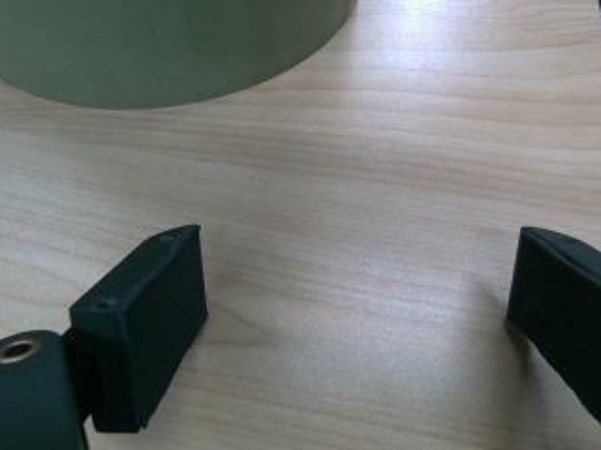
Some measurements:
How far from point (x=528, y=126) is the green bin seen at (x=143, y=47)? I need it in mm. Format: JSON
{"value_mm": 124}
What's farther from the viewpoint: point (x=585, y=329) or the green bin seen at (x=143, y=47)? Format: JSON
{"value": "green bin seen at (x=143, y=47)"}
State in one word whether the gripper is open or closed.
Open
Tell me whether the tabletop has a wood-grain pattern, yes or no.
Yes, the tabletop has a light wood-grain pattern.
How far is point (x=592, y=389) from where the picture was taken? I need it in mm. Format: JSON
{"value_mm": 65}
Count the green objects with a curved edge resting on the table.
There is one green object with a curved edge.
